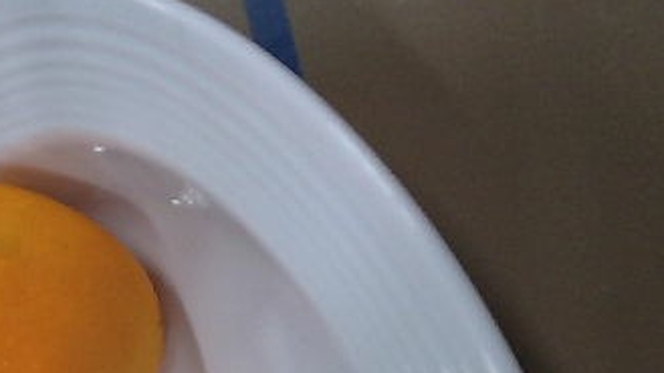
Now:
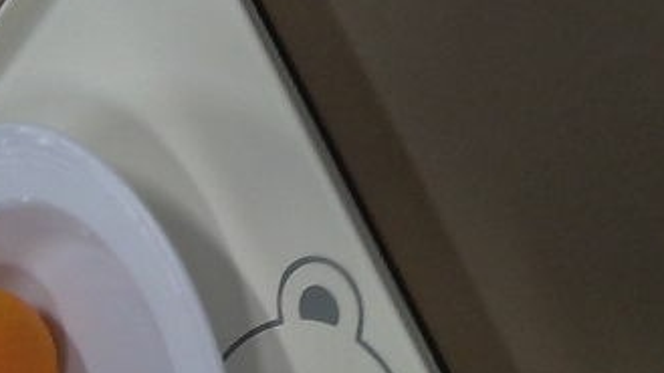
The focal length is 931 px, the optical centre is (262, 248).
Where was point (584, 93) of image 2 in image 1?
out of view
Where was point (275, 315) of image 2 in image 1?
out of view
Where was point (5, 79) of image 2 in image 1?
out of view
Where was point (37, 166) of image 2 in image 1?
out of view
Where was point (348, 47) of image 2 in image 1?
out of view
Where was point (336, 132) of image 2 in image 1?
out of view
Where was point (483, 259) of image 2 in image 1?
out of view
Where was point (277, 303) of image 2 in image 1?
out of view
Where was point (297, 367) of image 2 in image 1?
out of view
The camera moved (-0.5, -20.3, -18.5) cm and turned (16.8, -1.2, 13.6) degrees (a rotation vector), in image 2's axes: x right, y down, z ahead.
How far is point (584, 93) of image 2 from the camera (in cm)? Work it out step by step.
Match in image 1: out of view, so can't triangulate
Depth by eye ≈ 23.8 cm
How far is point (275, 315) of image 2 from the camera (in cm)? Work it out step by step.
Match in image 1: out of view, so can't triangulate
Depth by eye ≈ 32.0 cm
